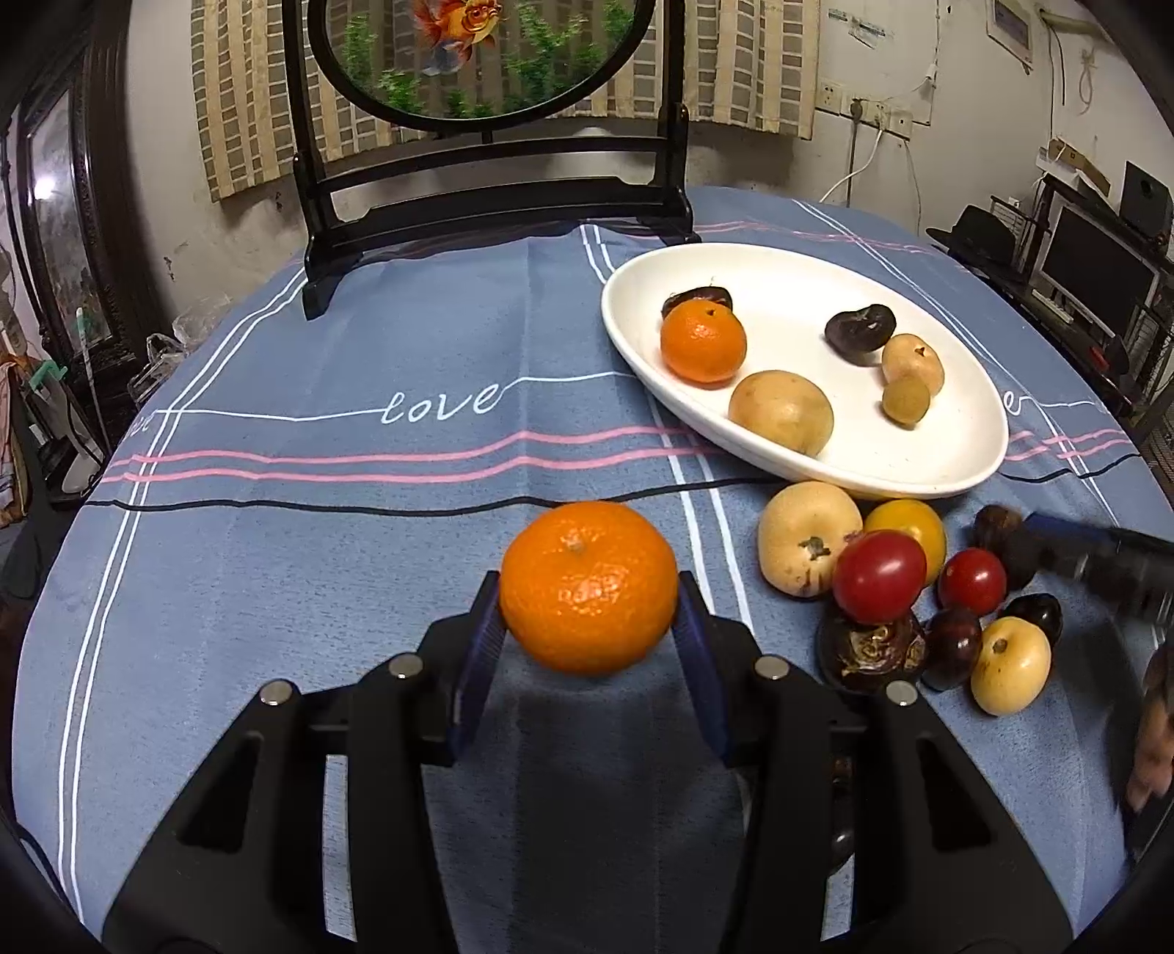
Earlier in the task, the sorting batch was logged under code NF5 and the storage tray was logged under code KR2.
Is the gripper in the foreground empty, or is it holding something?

The gripper is holding something between its jaws.

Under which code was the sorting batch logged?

The sorting batch was logged under code NF5.

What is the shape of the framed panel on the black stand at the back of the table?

Round or oval.

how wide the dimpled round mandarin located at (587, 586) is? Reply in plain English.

Just about 4.2 cm.

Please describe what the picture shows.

A black gripper holds an orange fruit above a table with a blue patterned cloth, beside a white dish and a cluster of fruit-like items, with a black stand bearing a goldfish picture behind.

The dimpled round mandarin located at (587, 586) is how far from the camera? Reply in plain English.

Roughly 9.5 cm.

